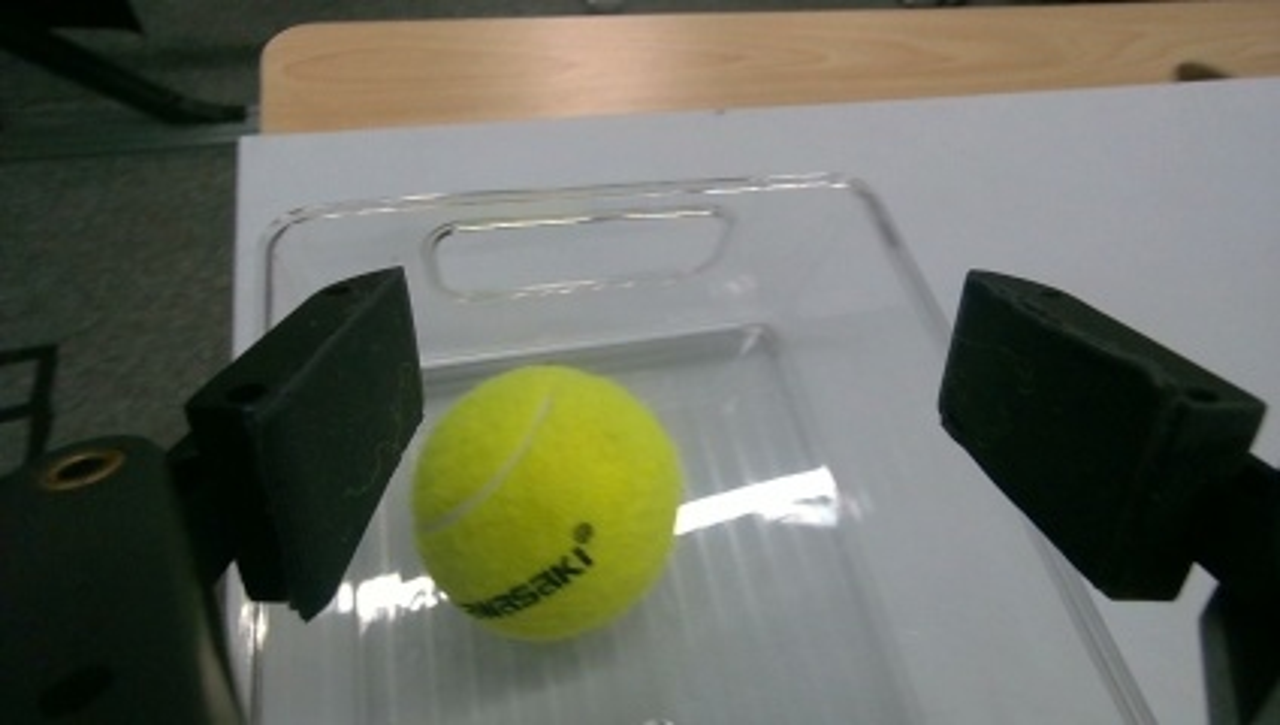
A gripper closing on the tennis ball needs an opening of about 6 cm.
